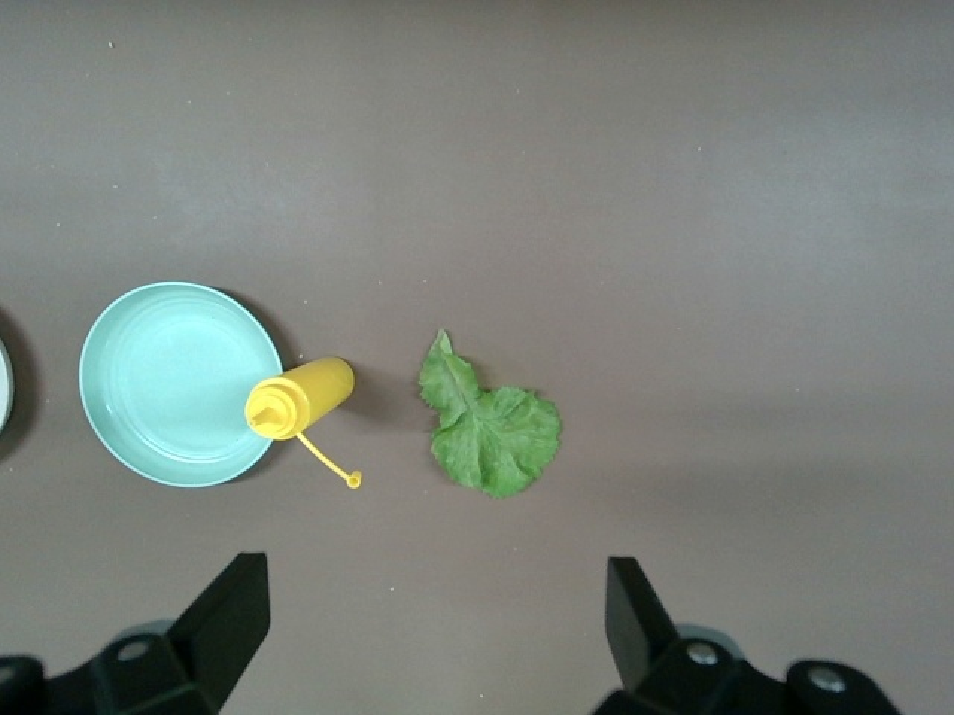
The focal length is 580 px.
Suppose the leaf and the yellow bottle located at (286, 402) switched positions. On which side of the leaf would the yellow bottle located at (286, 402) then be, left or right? right
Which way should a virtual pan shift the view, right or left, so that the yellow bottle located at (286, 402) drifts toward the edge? right
